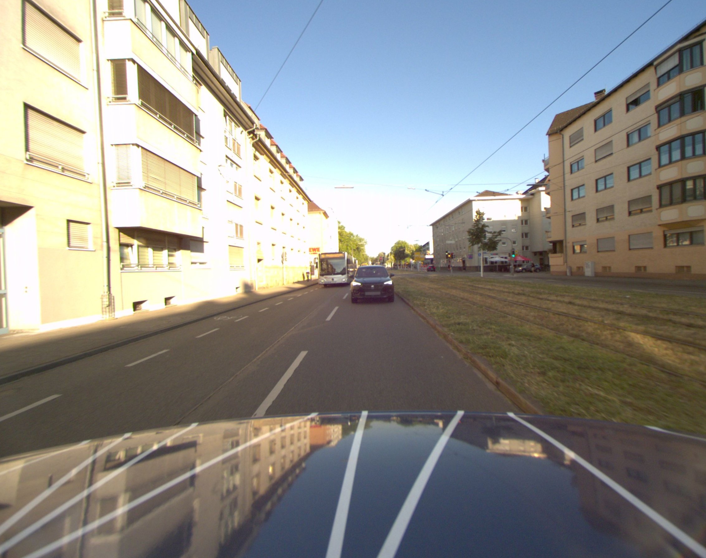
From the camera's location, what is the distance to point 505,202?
55512 millimetres

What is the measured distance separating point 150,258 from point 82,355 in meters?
6.25

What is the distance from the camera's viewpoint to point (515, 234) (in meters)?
55.6

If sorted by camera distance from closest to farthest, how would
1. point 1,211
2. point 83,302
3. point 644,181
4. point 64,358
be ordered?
1. point 64,358
2. point 1,211
3. point 83,302
4. point 644,181

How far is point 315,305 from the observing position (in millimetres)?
13039

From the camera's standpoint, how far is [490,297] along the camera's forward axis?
46.8 ft

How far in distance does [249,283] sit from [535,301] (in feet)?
55.7

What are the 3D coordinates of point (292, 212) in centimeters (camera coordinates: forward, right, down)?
(3236, -676, -759)

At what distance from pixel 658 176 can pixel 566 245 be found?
1152 centimetres

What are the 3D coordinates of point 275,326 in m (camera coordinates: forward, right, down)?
(8.50, -2.26, 1.39)

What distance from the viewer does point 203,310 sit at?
12156 millimetres

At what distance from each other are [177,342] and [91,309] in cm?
392

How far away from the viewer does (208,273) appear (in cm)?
1499

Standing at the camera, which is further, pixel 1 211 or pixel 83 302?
pixel 83 302

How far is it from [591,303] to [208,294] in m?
17.3

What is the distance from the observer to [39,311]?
7.53 m

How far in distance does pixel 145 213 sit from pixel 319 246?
48251 mm

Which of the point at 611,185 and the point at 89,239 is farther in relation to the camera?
the point at 611,185

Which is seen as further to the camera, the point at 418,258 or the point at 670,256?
the point at 418,258

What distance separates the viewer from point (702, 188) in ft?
54.4

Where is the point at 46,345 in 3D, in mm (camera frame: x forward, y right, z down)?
(6856, -6974, 1501)

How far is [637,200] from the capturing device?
2098cm

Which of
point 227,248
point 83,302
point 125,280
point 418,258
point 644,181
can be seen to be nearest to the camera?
point 83,302
